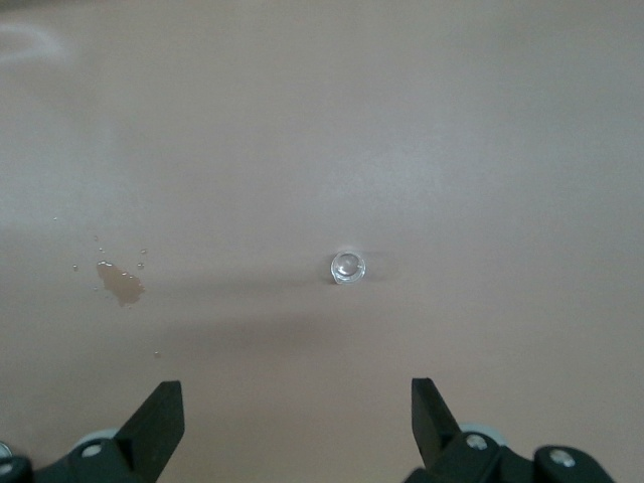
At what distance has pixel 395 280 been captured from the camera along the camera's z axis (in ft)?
2.106

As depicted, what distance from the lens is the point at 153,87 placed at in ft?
2.070

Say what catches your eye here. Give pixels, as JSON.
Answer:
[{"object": "clear glass", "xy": [347, 266]}]

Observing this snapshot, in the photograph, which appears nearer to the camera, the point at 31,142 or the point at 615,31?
the point at 615,31

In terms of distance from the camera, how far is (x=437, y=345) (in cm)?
64.8

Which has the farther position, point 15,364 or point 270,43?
point 15,364

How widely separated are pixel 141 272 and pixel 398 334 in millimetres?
446

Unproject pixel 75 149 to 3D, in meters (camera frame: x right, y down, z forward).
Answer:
(-0.413, -0.156, 0.642)

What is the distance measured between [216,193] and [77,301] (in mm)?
306

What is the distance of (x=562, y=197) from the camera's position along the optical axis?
623 millimetres

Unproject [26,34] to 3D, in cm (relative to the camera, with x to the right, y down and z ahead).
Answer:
(-48.4, -33.8, 62.9)

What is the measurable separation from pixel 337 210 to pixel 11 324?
0.597 metres

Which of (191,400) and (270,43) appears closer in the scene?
(270,43)

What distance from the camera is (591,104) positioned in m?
0.611

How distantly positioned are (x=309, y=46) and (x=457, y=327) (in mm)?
516

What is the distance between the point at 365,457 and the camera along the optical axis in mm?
667

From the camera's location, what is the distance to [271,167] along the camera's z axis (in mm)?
635

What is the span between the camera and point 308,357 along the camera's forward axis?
65.7 cm
